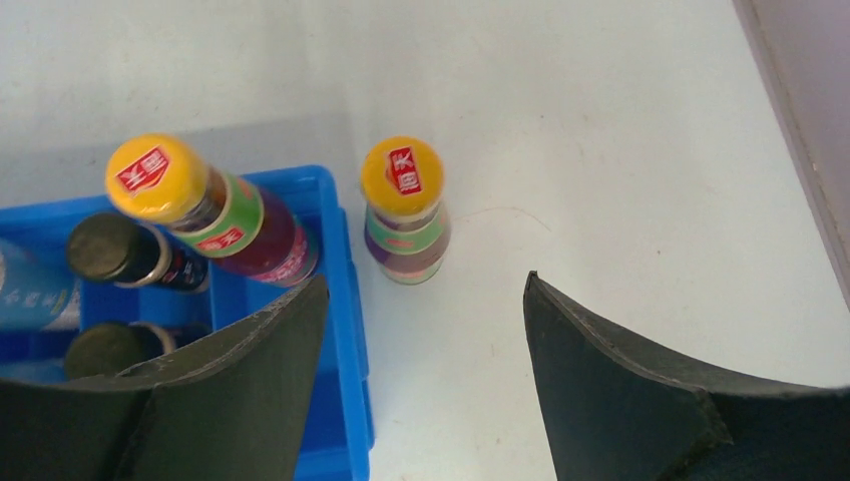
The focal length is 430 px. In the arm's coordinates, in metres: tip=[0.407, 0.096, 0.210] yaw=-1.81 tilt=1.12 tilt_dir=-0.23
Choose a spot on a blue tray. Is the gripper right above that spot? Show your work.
Blue tray: pixel (36, 225)
Going straight down, the gripper lands at: (426, 317)
Offset right in the image ≈ -0.246 m
Offset up in the image ≈ 0.052 m
Image right, in the arm's axes = (cos(yaw), sin(yaw)) = (cos(-1.81), sin(-1.81)) = (-0.237, -0.972)
Image up, in the arm's axes = (-sin(yaw), cos(yaw)) = (0.972, -0.237)
Move = offset right * image right + offset up * image up = -0.246 * (-0.237, -0.972) + 0.052 * (0.972, -0.237) = (0.109, 0.227) m
New position = tip + move = (0.407, 0.096) + (0.109, 0.227) = (0.516, 0.323) m
Distance to move = sqrt(0.109^2 + 0.227^2) = 0.252 m
Lined up (within 0.02 m)? 0.252 >= 0.02, so no
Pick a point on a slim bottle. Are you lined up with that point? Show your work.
Slim bottle: pixel (223, 214)
Going straight down, the gripper lands at: (426, 317)
Offset right in the image ≈ -0.089 m
Offset up in the image ≈ 0.036 m
Image right, in the arm's axes = (cos(yaw), sin(yaw)) = (cos(-1.81), sin(-1.81)) = (-0.237, -0.972)
Image up, in the arm's axes = (-sin(yaw), cos(yaw)) = (0.972, -0.237)
Move = offset right * image right + offset up * image up = -0.089 * (-0.237, -0.972) + 0.036 * (0.972, -0.237) = (0.056, 0.078) m
New position = tip + move = (0.407, 0.096) + (0.056, 0.078) = (0.463, 0.174) m
Distance to move = sqrt(0.056^2 + 0.078^2) = 0.096 m
Lined up (within 0.02 m)? 0.096 >= 0.02, so no
